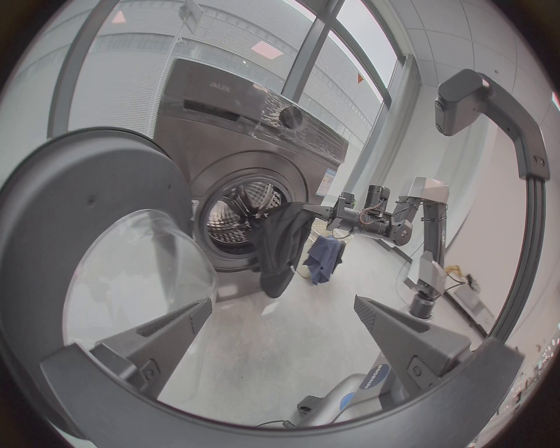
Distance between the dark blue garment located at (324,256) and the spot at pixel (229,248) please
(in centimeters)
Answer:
Somewhere around 54.3 centimeters.
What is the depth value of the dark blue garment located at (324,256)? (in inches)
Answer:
Depth: 33.2 inches.
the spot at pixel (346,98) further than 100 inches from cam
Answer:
no
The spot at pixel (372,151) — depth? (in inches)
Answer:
Maybe 66.0 inches.
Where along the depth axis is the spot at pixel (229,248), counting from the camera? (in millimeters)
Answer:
Somewhere near 560 millimeters.
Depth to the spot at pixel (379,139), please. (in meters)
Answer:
Approximately 1.583 meters.
